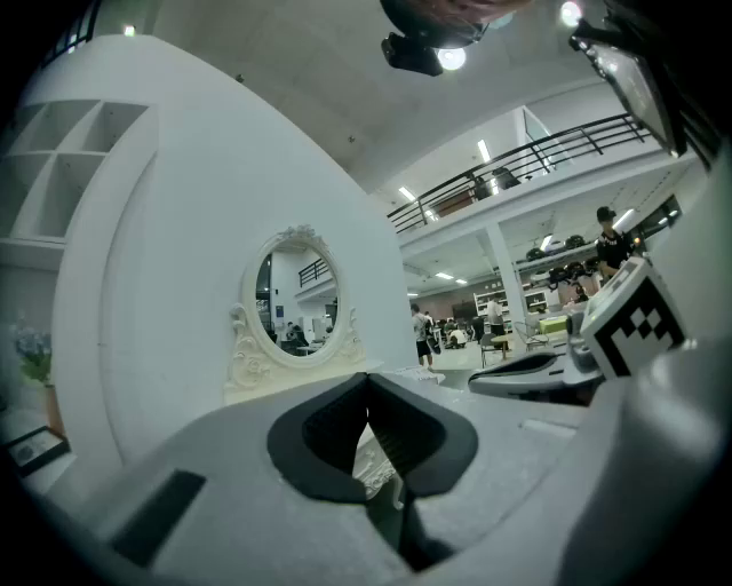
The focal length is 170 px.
- camera range to the spot at (501,215) (metres): 2.35
- the spot at (386,242) z distance from camera (metres): 1.54
- measured depth of the spot at (472,235) (metres): 2.95
- distance from camera to the spot at (452,220) (metres): 2.96
- true distance the spot at (386,242) to the spot at (405,147) (metres): 4.00
- closer to viewer the spot at (405,147) vs the spot at (278,224): spot at (278,224)
- distance camera to the spot at (443,242) (metres): 3.25
